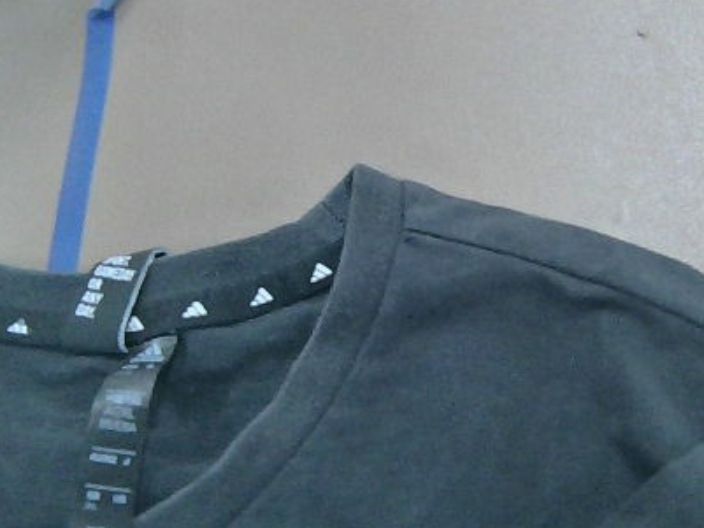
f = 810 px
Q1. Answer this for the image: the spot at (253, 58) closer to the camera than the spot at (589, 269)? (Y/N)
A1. N

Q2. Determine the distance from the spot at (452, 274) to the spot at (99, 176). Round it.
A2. 13 centimetres

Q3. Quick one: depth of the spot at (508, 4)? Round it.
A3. 28 centimetres

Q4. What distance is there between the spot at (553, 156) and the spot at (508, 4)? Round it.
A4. 6 centimetres

